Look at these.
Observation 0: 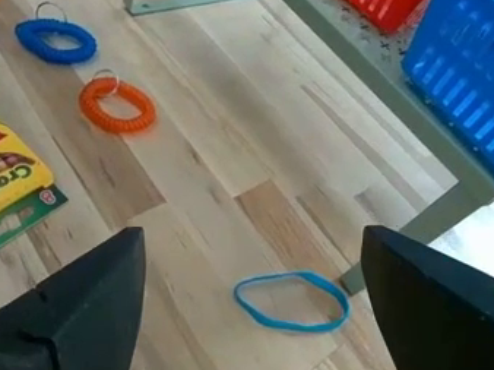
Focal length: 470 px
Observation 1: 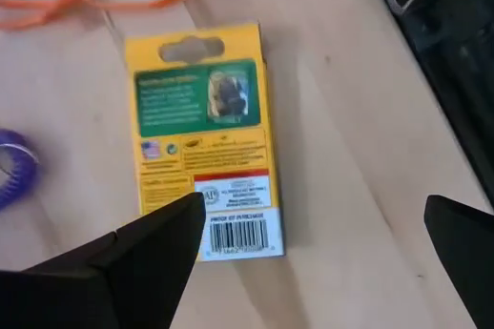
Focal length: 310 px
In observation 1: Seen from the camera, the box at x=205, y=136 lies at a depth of 15 cm.
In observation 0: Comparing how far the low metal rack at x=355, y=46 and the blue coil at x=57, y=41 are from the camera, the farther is the blue coil.
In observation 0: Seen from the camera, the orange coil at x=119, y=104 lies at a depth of 36 cm.
